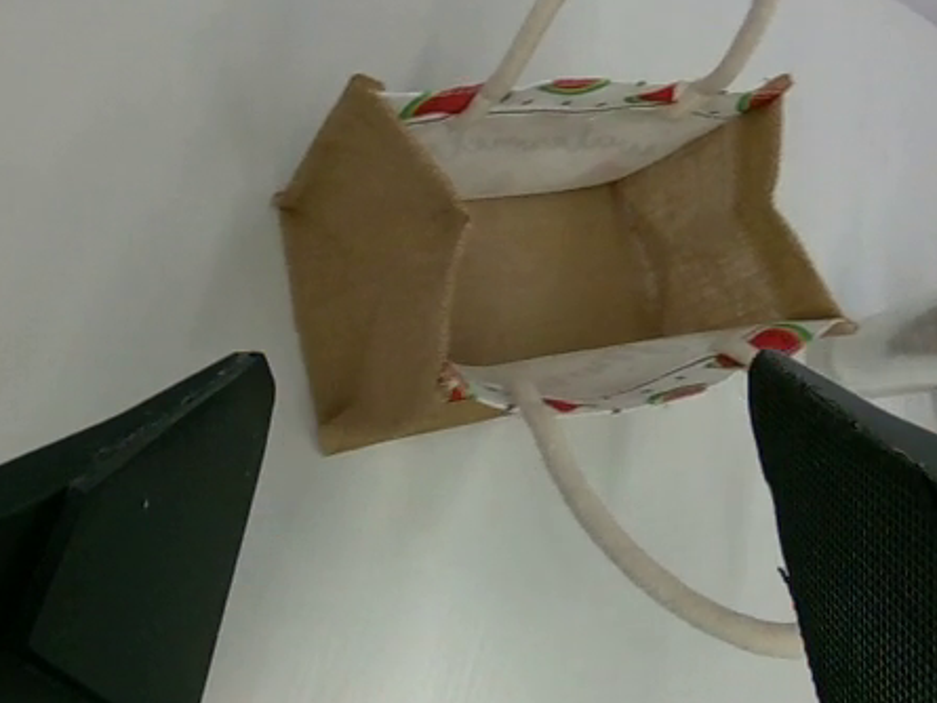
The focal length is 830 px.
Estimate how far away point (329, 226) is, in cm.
40.0
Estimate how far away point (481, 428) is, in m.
0.45
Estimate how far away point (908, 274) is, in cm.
61.7
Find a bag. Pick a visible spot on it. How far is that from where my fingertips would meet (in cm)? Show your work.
Where the fingertips would meet: at (502, 372), depth ≈ 14.9 cm
Bag: at (559, 245), depth ≈ 49.2 cm
Ahead = object depth - fingertip depth = 49.2 - 14.9 = 34.3 cm
Right of the fingertips ≈ 3.6 cm
Down from the fingertips ≈ -3.2 cm
Distance = sqrt(ahead^2 + right^2 + down^2) = sqrt(34.3^2 + 3.6^2 + (-3.2)^2) = 34.6 cm
